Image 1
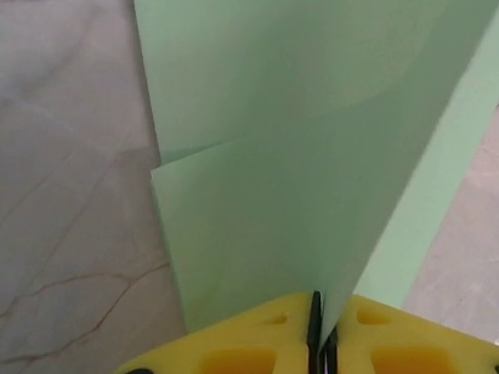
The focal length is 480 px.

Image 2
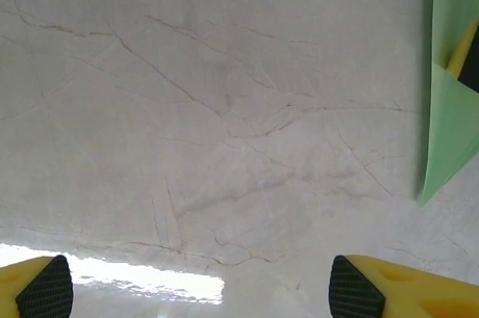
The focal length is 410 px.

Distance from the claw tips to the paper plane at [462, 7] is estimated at 0.24 meters.
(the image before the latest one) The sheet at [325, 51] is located 0.05 meters from the end effector's fingertips.
